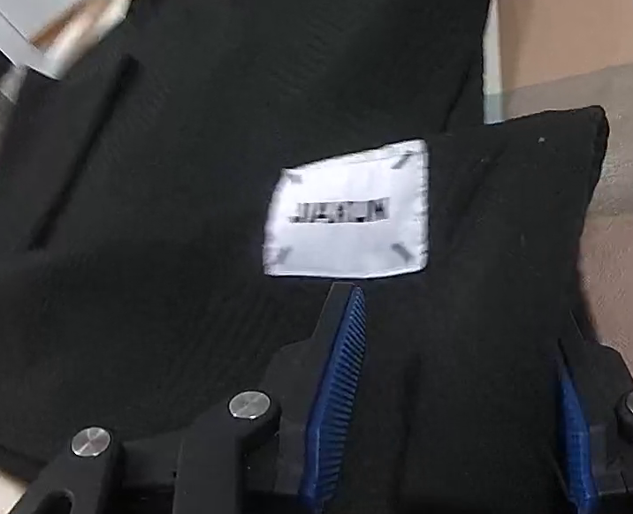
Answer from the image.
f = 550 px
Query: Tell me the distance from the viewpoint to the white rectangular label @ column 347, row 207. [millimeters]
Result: about 193mm
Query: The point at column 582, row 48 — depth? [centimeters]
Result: about 18.6cm
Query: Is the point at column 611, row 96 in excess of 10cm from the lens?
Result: yes
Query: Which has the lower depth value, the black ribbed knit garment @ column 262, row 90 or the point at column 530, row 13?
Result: the point at column 530, row 13
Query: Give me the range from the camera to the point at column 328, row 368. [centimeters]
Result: about 9.8cm
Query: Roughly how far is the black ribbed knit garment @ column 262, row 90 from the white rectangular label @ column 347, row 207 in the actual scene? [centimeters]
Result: about 11.4cm
